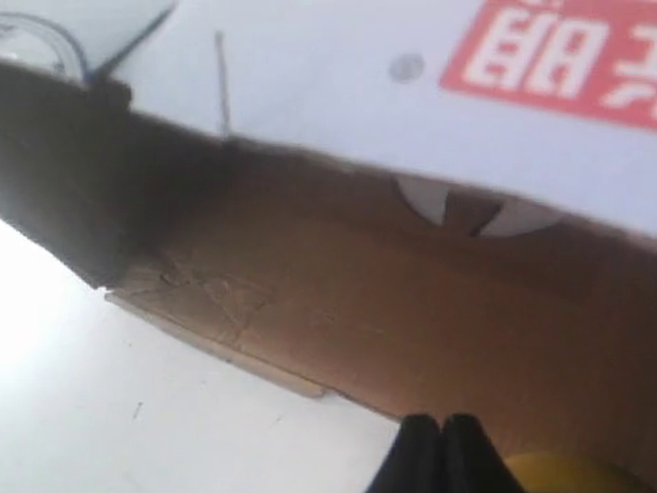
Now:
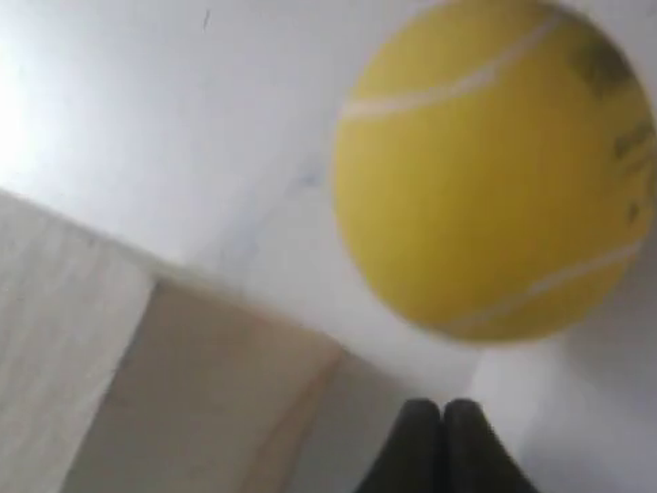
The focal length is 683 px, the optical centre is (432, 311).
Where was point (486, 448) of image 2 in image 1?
on the gripper
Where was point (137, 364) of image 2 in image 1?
out of view
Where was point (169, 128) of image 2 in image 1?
out of view
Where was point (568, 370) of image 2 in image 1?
out of view
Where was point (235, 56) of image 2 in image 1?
[154, 439]
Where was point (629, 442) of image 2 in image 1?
out of view
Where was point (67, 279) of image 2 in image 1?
out of view
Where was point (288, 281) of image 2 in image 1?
out of view
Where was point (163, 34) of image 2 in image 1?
[89, 398]
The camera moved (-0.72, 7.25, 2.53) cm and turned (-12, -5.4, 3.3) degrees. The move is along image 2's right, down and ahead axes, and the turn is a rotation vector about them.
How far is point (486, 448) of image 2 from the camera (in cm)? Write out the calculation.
In image 1: it moves with the camera, so can't triangulate
Depth by eye ≈ 10.0 cm
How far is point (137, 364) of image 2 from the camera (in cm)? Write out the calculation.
In image 1: out of view, so can't triangulate
Depth by eye ≈ 11.2 cm
